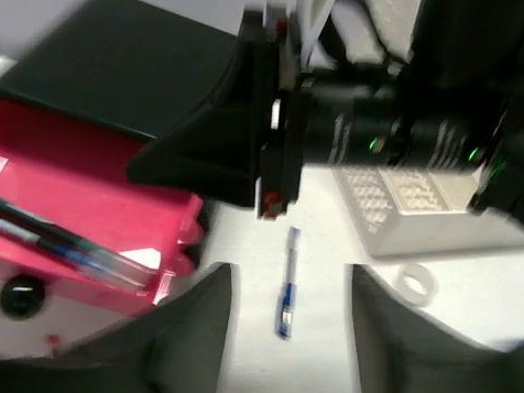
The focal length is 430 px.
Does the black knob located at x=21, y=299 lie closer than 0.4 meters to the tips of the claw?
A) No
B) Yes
B) Yes
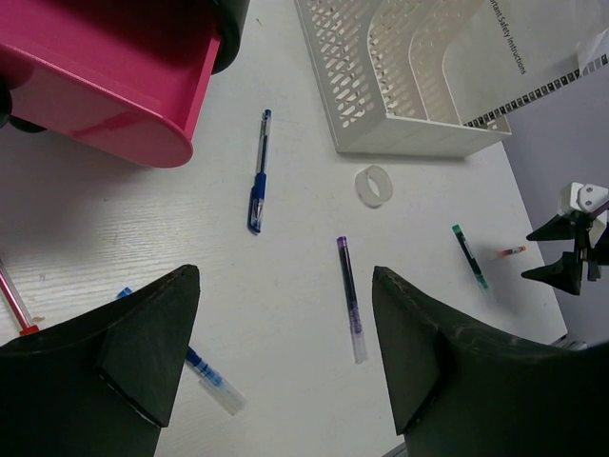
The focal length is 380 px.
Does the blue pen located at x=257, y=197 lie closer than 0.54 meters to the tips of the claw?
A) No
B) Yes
B) Yes
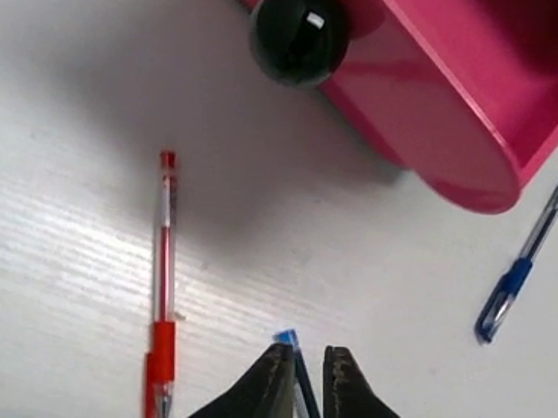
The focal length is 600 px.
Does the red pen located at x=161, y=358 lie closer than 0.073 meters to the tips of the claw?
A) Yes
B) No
B) No
